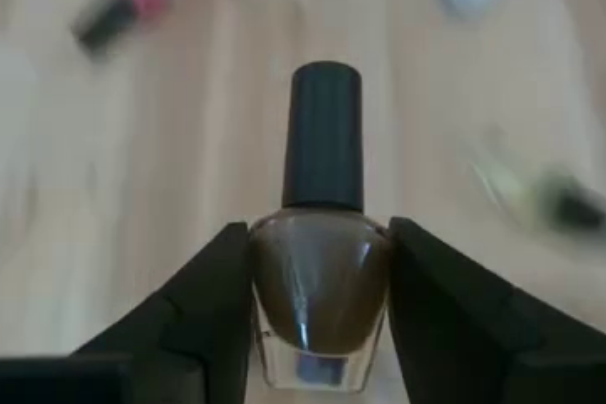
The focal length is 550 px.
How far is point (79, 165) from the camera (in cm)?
25.7
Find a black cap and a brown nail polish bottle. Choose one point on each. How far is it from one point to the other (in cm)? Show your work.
Black cap: at (324, 150), depth ≈ 10.8 cm
Brown nail polish bottle: at (318, 293), depth ≈ 9.0 cm
Offset in the image plane ≈ 2.4 cm
Depth offset = 10.8 - 9.0 = 1.8 cm
Straight-line distance = √(offset in the image plane² + depth offset²) = √(2.4² + 1.8²) = 3.0 cm
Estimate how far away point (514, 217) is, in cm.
24.4
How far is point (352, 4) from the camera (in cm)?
29.5
